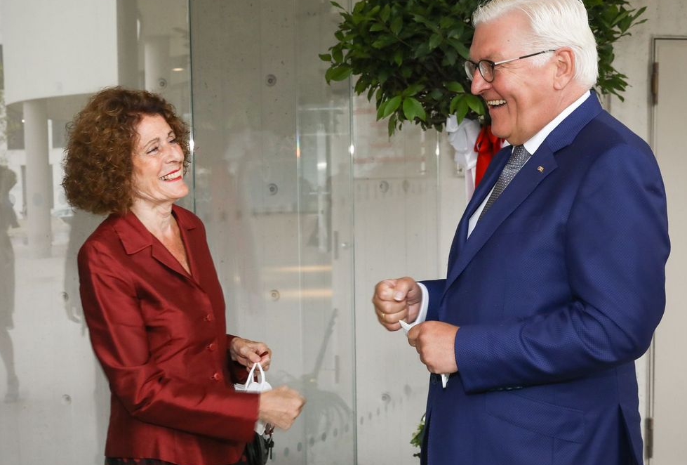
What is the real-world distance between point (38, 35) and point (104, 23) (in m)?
0.30

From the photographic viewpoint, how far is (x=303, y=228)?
351 cm

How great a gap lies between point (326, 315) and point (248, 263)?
455 millimetres

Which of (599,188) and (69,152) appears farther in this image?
(69,152)

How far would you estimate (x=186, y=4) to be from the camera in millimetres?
3370

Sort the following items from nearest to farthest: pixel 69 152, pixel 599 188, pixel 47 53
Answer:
1. pixel 599 188
2. pixel 69 152
3. pixel 47 53

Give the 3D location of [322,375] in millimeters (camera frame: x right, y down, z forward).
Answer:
(-101, 686, 3516)

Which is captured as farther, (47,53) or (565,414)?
(47,53)

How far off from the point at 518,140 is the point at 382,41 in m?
0.81

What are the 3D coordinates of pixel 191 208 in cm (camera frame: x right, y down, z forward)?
(-68, -10, 324)

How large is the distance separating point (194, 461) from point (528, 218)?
1.04m

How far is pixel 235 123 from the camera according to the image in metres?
3.43

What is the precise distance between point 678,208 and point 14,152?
336cm

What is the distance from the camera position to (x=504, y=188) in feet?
5.40

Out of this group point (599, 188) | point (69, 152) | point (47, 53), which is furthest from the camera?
point (47, 53)

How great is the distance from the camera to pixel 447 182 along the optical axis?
3.69 m

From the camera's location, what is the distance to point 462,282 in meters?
1.61

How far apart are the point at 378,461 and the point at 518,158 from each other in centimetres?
242

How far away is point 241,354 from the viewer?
2118 millimetres

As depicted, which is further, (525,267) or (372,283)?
(372,283)

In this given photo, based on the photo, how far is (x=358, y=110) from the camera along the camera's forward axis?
361cm

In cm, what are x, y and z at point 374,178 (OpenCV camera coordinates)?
(15, -27, 363)

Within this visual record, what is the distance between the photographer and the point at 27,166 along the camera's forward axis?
336cm
